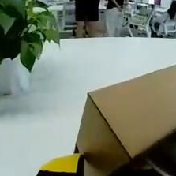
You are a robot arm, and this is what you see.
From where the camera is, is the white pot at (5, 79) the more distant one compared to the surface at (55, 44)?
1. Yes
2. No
2. No
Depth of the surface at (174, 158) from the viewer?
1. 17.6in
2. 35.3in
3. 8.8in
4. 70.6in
3. 8.8in
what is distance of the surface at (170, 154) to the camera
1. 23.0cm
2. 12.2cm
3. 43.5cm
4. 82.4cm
1. 23.0cm
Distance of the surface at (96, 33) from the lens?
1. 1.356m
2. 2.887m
2. 2.887m
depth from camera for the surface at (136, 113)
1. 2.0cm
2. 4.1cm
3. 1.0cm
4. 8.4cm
4. 8.4cm
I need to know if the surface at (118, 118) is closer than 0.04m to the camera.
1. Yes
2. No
2. No
